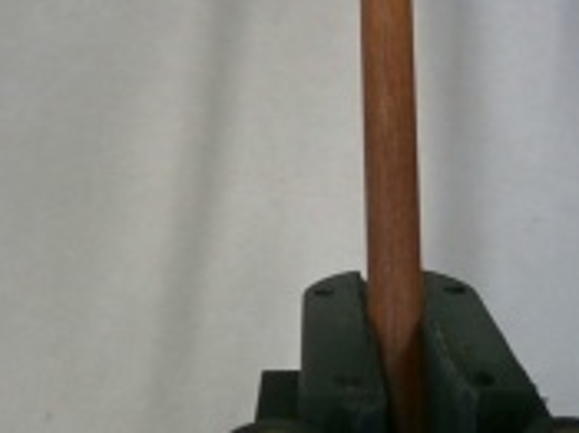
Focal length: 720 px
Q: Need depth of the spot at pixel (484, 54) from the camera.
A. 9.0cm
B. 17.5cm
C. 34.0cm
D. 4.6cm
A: B.
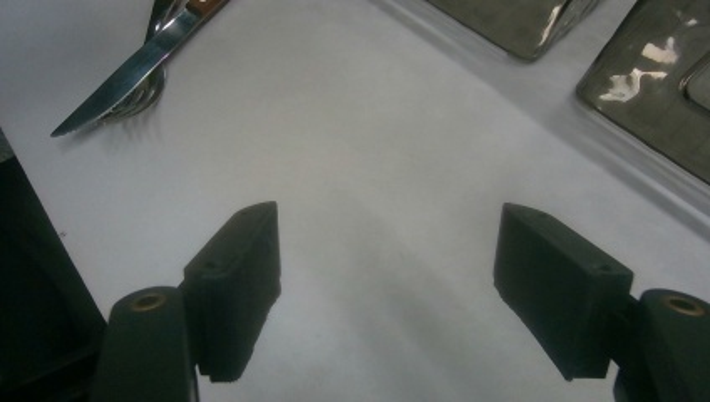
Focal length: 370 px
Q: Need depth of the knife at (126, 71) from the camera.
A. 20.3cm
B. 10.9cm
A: A.
